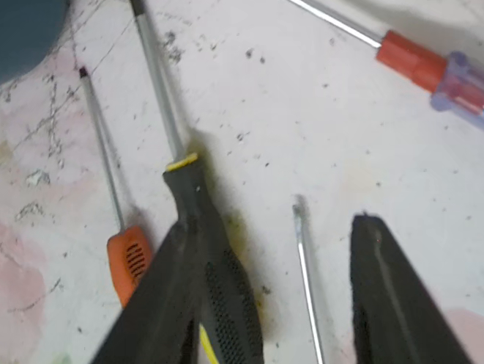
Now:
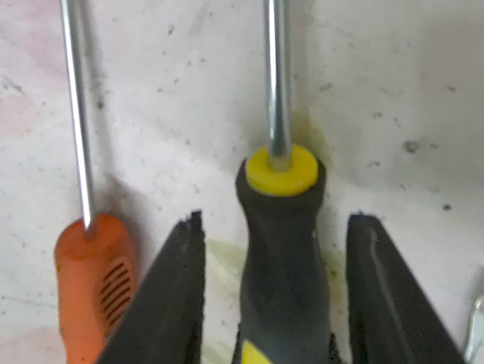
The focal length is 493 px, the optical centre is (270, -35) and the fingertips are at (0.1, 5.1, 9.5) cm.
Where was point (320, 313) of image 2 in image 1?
[216, 235]
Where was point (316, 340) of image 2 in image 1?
[213, 247]
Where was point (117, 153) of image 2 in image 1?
[131, 190]
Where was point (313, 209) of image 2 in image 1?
[197, 177]
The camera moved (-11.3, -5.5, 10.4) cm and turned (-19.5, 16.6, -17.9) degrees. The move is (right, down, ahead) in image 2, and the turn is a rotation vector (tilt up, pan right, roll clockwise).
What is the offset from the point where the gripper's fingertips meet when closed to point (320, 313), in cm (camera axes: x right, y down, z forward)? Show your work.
In image 1: (216, 235)
Lens distortion: small
With the camera's turn undone = (216, 235) rotated by (19.5, -16.6, 17.9) degrees = (22, 11)
Disparity in y = 11 - 313 = -302 px
Pixels from centre = 11 - (-35) = 46 px
Depth = (focal length * move down - pixels from centre * move ahead) / disparity = (493 * (-5.5) - 46 * 10.4) / (-302) = (-2711.5 - 478.4) / (-302) = -3189.9 / (-302) = 10.6 cm
Right of the camera ≈ 1.1 cm
Down from the camera ≈ 7.0 cm
Offset = (right, down, depth) - fingertips = (1.1, 7.0, 10.6) - (0.1, 5.1, 9.5) = (1.0, 1.9, 1.1) cm
Would closing now pinch that exact spot? no
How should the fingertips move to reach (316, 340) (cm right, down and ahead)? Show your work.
In image 1: (213, 247)
Lens distortion: small
With the camera's turn undone = (213, 247) rotated by (19.5, -16.6, 17.9) degrees = (17, 21)
Disparity in y = 21 - 340 = -319 px
Pixels from centre = 21 - (-35) = 56 px
Depth = (focal length * move down - pixels from centre * move ahead) / disparity = (493 * (-5.5) - 56 * 10.4) / (-319) = (-2711.5 - 582.4) / (-319) = -3293.9 / (-319) = 10.3 cm
Right of the camera ≈ 1.0 cm
Down from the camera ≈ 7.3 cm
Offset = (right, down, depth) - fingertips = (1.0, 7.3, 10.3) - (0.1, 5.1, 9.5) = (0.9, 2.2, 0.8) cm
Would closing now pinch that exact spot? no
